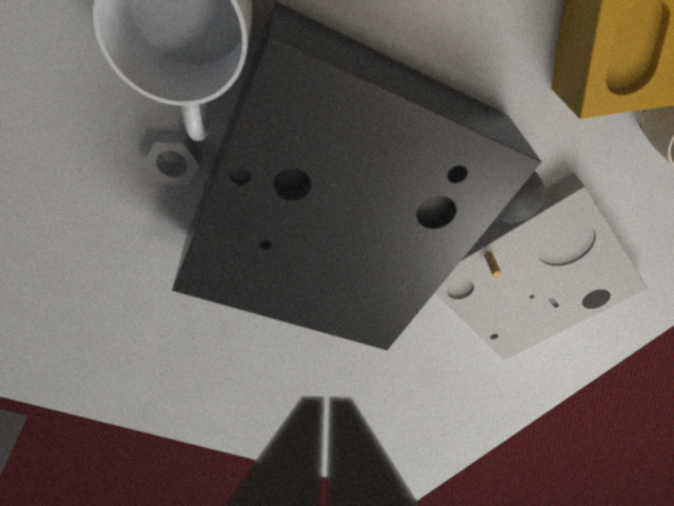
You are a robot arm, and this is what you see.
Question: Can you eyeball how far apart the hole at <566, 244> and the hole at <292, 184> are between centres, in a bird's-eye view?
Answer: 235 mm

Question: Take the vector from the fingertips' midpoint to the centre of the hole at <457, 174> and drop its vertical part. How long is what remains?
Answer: 120 mm

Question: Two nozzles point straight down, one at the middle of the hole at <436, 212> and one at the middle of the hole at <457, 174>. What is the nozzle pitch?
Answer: 30 mm

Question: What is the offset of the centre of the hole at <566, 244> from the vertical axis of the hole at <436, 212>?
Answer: 142 mm

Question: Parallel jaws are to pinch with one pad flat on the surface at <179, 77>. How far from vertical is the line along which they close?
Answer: 89°

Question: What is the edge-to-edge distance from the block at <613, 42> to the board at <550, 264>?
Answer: 71 mm

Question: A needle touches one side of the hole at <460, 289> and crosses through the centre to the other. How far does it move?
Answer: 24 mm

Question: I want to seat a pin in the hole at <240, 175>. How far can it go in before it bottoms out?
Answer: 5 mm

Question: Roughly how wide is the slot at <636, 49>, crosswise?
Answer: 29 mm

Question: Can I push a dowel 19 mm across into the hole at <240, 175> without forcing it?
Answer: no

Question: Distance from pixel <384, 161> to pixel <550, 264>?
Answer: 207 mm

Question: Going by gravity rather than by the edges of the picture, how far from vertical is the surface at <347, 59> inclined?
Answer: 0°

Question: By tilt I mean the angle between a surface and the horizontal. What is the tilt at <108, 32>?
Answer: 90°

